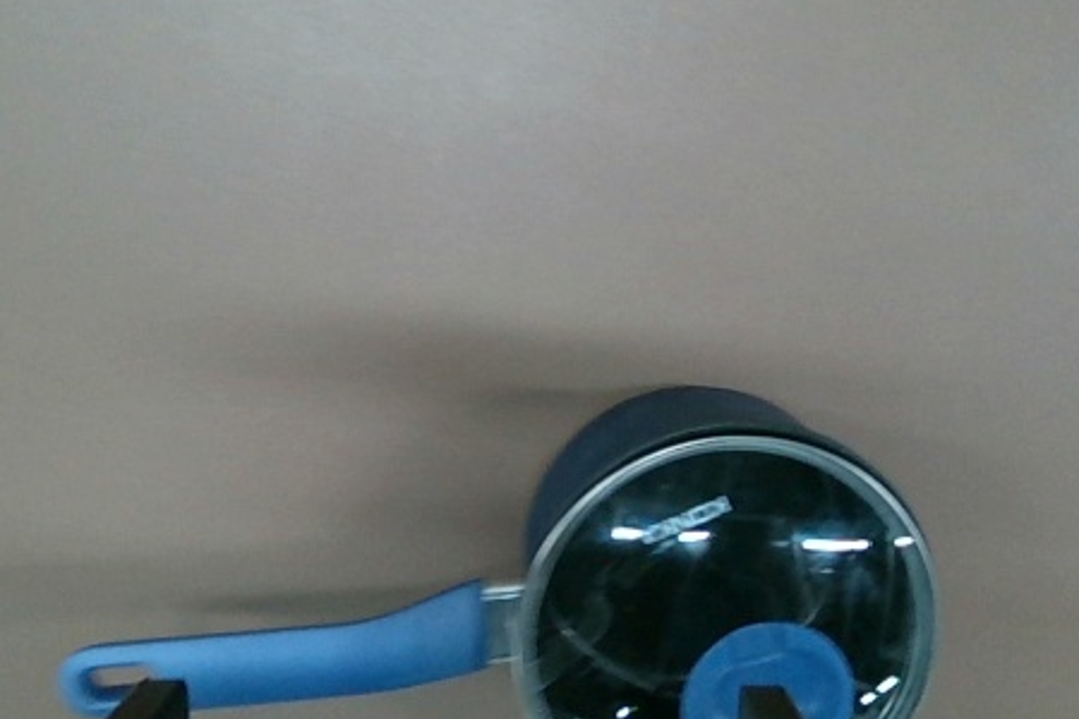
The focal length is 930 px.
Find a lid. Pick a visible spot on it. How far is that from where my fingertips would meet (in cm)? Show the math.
Where the fingertips would meet: at (467, 702), depth ≈ 16.4 cm
Lid: at (761, 557), depth ≈ 34.6 cm
Forward = object depth - fingertip depth = 34.6 - 16.4 = 18.2 cm
Right of the fingertips ≈ 9.8 cm
Down from the fingertips ≈ 1.5 cm
Distance = sqrt(forward^2 + right^2 + down^2) = sqrt(18.2^2 + 9.8^2 + 1.5^2) = 20.7 cm
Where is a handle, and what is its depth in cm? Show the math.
Location: (430, 641)
Edges: (65, 697), (485, 626)
Size in pixels = sqrt((485 - 65)^2 + (697 - 626)^2) = 426 px
Physical size ≈ 16.2 cm
Distance = focal length * physical size / size in pixels = 930 * 16.2 / 426 = 35.4 cm
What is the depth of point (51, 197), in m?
0.407
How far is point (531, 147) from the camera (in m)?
0.413
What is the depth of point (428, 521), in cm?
44.5
